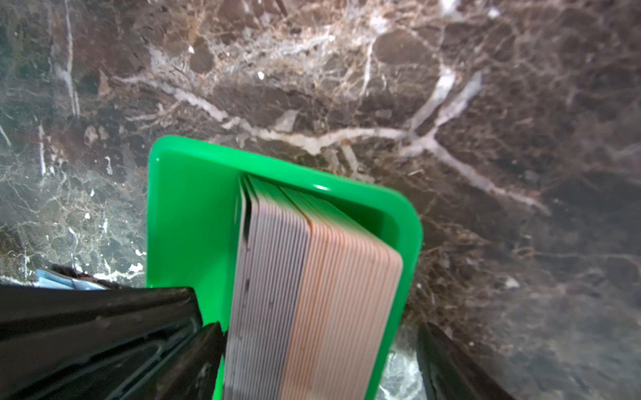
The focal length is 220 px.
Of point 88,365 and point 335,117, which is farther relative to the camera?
point 335,117

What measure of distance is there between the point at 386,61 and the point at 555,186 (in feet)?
0.235

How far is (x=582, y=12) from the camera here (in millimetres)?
68

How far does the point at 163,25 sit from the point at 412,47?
0.435 ft

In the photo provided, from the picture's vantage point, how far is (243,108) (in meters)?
0.113

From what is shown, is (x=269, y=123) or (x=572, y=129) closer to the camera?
(x=572, y=129)

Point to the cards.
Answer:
(312,276)

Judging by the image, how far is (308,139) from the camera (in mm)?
103

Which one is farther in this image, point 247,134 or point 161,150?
point 247,134

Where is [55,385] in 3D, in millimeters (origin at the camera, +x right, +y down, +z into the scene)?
(-70, 44, 59)

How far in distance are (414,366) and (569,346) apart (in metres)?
0.055

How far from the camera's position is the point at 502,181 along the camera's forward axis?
3.14 inches

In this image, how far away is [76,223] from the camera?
0.596ft

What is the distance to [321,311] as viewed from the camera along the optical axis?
0.063m

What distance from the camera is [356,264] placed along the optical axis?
0.190 ft

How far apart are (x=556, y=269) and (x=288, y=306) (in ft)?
0.304

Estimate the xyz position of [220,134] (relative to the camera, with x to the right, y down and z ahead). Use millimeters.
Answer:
(-53, -37, 120)

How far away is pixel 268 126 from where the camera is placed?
0.359 feet
